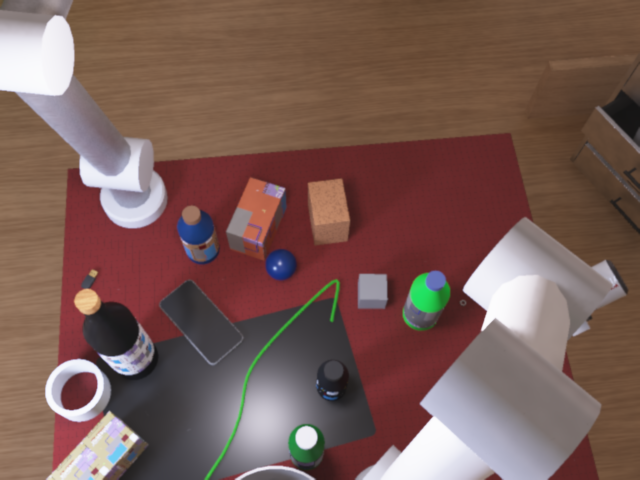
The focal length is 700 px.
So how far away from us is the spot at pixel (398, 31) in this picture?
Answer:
2.50 metres or so.
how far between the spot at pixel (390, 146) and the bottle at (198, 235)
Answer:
Roughly 0.44 metres in a straight line.
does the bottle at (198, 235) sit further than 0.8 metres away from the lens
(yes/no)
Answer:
yes
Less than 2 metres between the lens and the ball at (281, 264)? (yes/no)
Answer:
yes
